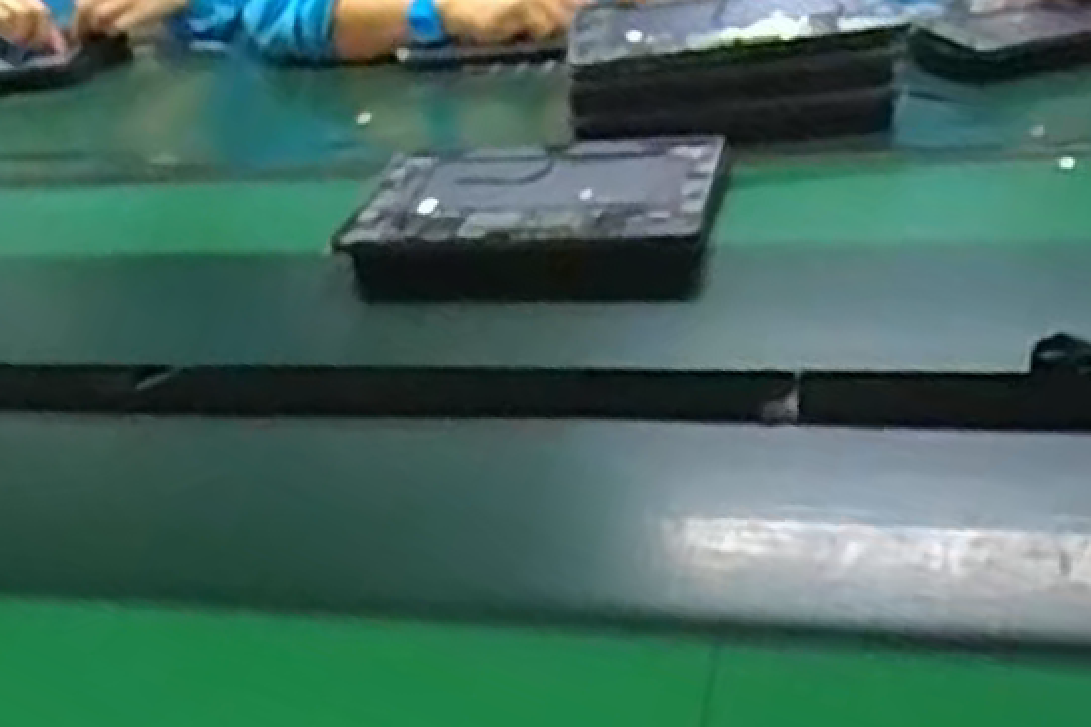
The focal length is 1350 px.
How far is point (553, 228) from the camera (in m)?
0.94
